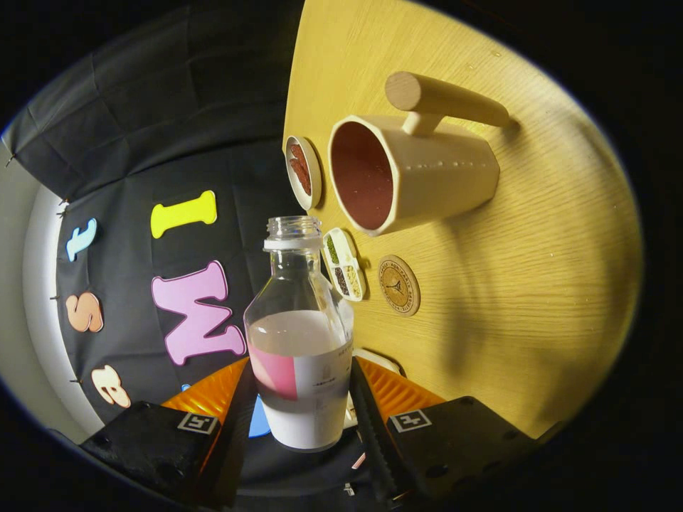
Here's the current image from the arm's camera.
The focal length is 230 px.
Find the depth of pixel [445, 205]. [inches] 5.5
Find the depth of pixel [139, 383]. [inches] 19.4
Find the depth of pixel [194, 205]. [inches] 31.7
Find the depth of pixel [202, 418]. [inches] 2.2
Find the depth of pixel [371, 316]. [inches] 17.6
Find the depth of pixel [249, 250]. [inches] 30.3
